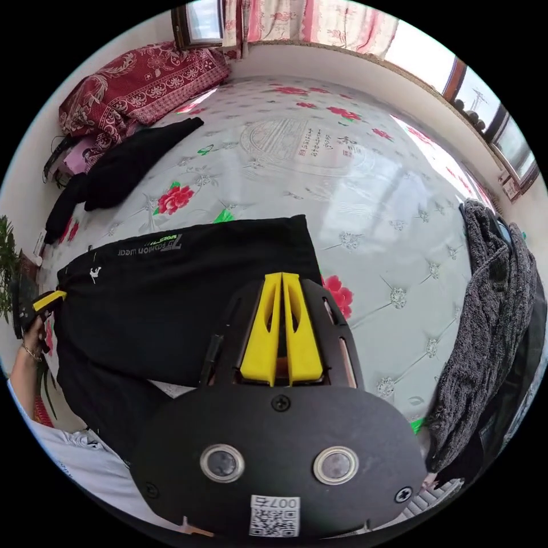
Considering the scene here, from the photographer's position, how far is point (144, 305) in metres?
0.183

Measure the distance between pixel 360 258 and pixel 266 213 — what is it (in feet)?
0.509

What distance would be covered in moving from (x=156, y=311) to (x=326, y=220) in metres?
0.282

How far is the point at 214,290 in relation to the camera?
19.5 cm

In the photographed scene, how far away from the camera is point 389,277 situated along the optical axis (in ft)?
0.674

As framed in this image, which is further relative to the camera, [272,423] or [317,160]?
[317,160]

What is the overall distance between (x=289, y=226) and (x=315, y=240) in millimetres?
42

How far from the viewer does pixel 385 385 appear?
0.538 feet

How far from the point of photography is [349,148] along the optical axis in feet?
0.977

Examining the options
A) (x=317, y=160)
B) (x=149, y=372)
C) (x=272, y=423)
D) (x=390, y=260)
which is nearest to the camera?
(x=272, y=423)

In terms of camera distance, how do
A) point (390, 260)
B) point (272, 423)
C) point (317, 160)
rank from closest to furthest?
point (272, 423) < point (390, 260) < point (317, 160)

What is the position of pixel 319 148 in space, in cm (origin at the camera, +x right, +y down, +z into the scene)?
(10.4, -30.5, 29.0)

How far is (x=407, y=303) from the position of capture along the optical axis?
0.194m

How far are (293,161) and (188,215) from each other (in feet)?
0.747

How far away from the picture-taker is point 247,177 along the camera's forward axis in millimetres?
258

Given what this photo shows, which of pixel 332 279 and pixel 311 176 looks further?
pixel 311 176

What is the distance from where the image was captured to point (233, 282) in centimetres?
19.9

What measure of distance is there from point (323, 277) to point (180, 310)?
0.193 metres

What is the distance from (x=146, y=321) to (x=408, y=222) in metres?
0.476

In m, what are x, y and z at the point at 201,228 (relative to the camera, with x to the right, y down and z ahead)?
(-0.111, -0.076, 0.218)

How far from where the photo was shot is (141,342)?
0.164 metres

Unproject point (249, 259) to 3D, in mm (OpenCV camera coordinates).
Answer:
(-34, -26, 206)

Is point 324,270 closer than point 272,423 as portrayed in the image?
No
